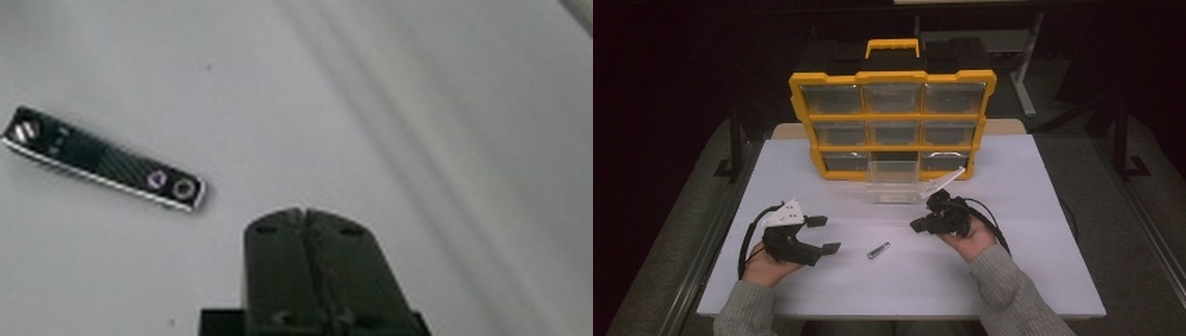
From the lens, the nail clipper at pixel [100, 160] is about 18.7 centimeters away.
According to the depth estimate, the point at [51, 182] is 19.5 centimeters from the camera.
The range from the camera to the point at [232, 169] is 18.9 centimeters.
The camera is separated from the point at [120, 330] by 17.4 centimeters.
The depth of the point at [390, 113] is 19.0 centimeters.
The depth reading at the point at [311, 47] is 20.2 centimeters.
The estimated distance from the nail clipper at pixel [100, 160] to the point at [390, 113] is 7.7 centimeters.
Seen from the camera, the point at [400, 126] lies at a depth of 18.8 centimeters.
